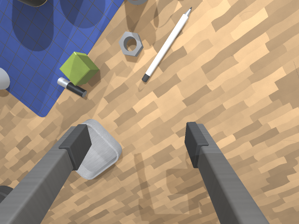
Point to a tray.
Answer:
(99, 151)

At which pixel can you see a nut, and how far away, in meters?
(124,41), 0.222 meters

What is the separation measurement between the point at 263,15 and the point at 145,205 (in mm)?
414

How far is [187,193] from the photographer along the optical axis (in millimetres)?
305

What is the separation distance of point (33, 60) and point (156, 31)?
229 millimetres

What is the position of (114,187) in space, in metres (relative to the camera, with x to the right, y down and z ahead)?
(-0.080, 0.174, 0.325)

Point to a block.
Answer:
(78,68)

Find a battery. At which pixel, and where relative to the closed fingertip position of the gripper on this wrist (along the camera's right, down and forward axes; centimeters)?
(72, 86), offset (-12.8, -6.1, 14.1)

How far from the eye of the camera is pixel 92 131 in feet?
0.935

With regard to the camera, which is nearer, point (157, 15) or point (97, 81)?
point (157, 15)

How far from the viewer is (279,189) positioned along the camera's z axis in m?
0.277

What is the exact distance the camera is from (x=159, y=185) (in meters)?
0.308

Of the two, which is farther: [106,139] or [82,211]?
[82,211]

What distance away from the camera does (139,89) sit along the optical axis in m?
0.252

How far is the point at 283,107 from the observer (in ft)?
0.764

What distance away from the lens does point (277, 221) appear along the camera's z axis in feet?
0.980

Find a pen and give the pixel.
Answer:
(167, 45)

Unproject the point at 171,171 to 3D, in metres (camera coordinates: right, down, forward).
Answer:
(0.047, 0.125, 0.294)

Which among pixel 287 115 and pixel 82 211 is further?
pixel 82 211

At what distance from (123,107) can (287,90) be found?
0.273 meters

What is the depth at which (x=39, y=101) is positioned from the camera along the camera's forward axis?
0.282m

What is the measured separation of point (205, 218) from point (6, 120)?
490mm
